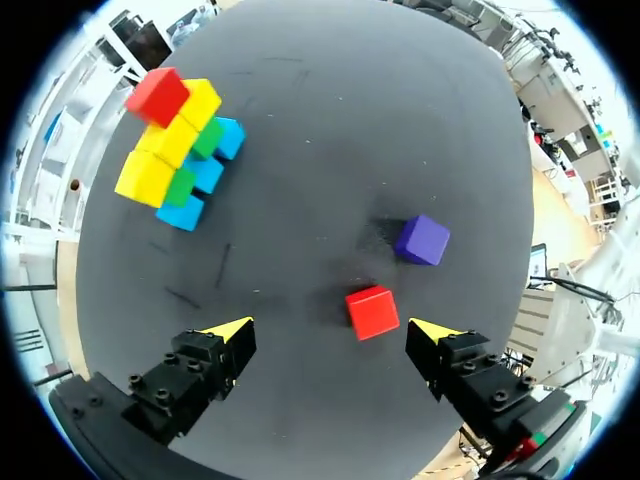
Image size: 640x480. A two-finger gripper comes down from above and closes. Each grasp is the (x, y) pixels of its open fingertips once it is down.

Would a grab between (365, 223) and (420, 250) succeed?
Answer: No

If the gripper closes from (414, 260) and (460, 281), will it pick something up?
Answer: No

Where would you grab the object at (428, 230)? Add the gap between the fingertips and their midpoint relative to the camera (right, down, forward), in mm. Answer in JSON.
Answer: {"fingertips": [[378, 224], [449, 257]], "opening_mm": 73, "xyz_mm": [73, -2, 166]}

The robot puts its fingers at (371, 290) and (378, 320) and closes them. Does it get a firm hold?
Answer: No

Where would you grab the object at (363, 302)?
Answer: [[336, 319], [399, 297]]

